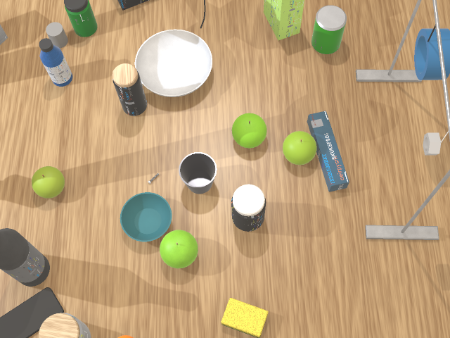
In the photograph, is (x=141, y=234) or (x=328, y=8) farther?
(x=328, y=8)

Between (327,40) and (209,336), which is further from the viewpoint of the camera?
(327,40)

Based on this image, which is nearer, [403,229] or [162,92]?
[403,229]

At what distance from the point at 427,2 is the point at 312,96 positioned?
0.419 metres

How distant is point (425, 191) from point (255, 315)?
0.490m

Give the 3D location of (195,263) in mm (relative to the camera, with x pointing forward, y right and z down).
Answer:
(1409, -66, 209)

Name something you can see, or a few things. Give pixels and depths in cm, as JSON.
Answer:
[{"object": "can", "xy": [328, 29], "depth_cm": 151.0}]

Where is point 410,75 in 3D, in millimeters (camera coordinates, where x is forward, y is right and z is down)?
(1566, 459, -230)

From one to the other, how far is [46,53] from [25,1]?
308 millimetres

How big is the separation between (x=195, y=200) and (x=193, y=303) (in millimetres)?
238

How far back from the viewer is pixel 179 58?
161.0cm

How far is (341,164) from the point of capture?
1.450m

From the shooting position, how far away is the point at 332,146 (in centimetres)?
146.8

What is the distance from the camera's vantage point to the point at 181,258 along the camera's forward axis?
4.412 feet

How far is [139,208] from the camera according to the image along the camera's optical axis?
4.769 ft

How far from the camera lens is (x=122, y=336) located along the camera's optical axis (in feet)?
4.305

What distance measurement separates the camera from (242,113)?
5.085 feet

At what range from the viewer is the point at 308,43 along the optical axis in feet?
5.326
